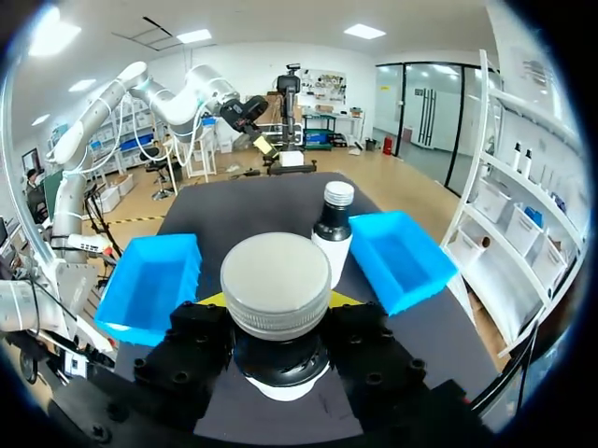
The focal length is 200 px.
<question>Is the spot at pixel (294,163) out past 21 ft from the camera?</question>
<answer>no</answer>
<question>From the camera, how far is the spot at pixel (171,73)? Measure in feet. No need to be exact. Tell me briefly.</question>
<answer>The range from the camera to the spot at pixel (171,73) is 9 ft.</answer>
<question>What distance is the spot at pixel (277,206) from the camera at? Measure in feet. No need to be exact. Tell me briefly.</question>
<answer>In camera coordinates, the spot at pixel (277,206) has a depth of 2 ft.</answer>
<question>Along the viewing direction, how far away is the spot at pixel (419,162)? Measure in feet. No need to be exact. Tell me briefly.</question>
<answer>In camera coordinates, the spot at pixel (419,162) has a depth of 11 ft.</answer>
